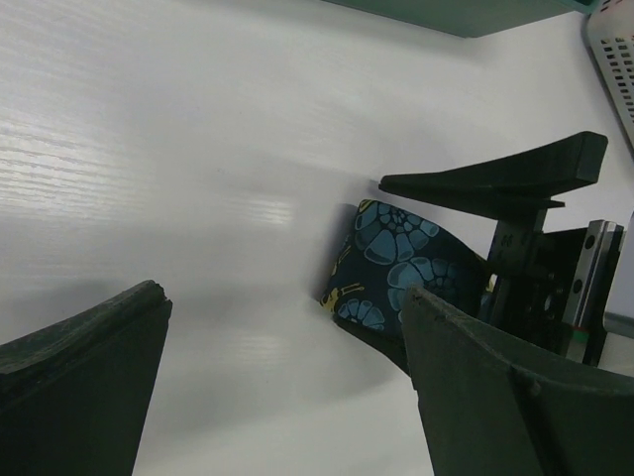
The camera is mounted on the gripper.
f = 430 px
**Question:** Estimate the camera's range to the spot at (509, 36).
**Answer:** 38.4cm

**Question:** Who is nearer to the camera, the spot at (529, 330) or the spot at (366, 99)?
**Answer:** the spot at (529, 330)

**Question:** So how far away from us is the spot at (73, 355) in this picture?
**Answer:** 8.6cm

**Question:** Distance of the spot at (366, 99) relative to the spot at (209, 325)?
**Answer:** 17.0cm

